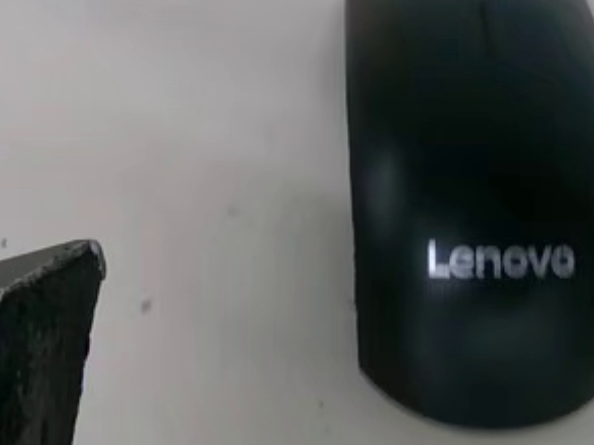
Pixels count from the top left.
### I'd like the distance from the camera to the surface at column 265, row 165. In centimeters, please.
18.0

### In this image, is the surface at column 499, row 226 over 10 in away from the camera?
No

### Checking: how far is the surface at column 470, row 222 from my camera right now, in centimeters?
14.6

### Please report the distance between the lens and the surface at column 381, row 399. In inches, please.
6.3

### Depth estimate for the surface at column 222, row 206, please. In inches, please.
6.9

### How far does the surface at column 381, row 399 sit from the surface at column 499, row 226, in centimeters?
4.2

